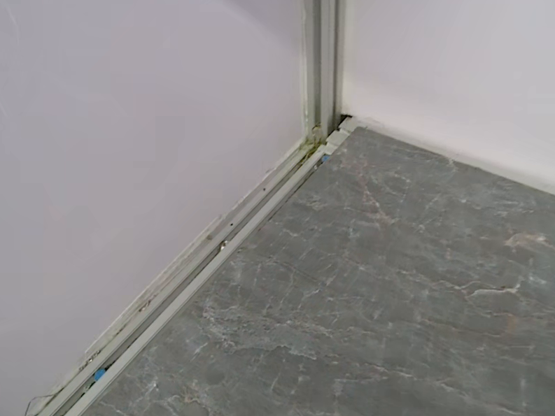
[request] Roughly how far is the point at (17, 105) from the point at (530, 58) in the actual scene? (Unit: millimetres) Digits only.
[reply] 409
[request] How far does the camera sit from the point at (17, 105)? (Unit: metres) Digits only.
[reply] 0.297
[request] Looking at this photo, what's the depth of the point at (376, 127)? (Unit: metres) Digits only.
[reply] 0.550
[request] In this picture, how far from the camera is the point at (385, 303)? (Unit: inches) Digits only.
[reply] 14.3
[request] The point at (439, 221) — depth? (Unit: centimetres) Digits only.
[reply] 42.2
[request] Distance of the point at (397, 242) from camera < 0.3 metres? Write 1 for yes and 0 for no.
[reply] 0
